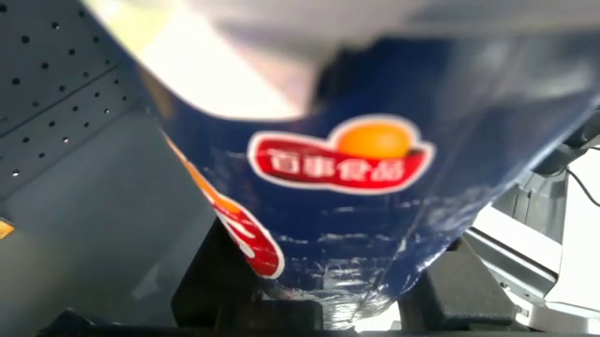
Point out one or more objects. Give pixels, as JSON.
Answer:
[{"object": "can", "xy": [356, 187]}]

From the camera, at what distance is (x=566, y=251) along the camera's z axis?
33.8 cm

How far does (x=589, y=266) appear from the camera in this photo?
0.329 metres

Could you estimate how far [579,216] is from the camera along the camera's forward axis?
36.2cm

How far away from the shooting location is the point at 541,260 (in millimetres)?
332

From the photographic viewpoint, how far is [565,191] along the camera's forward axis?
382 mm

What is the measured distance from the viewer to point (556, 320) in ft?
1.009

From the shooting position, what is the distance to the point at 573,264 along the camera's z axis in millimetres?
330

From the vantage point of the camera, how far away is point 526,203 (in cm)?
37.6
